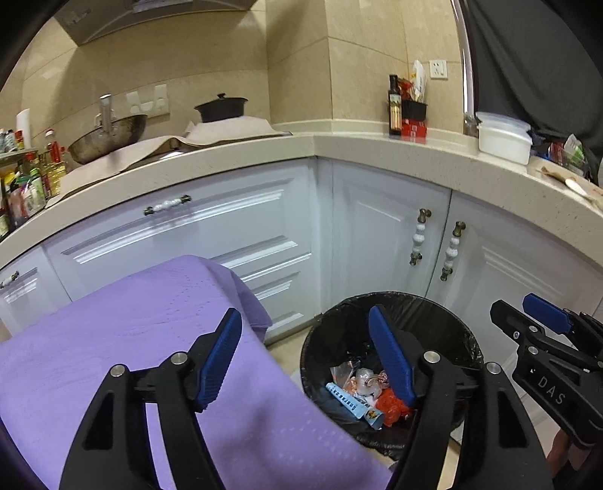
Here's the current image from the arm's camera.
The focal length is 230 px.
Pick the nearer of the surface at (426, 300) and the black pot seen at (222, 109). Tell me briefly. Looks like the surface at (426, 300).
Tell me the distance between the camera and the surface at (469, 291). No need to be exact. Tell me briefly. 35 cm.
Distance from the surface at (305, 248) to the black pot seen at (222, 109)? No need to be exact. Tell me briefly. Looks like 56 cm.
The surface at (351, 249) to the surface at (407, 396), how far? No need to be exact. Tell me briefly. I'd say 59 cm.
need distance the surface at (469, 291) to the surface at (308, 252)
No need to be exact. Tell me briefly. 52 cm
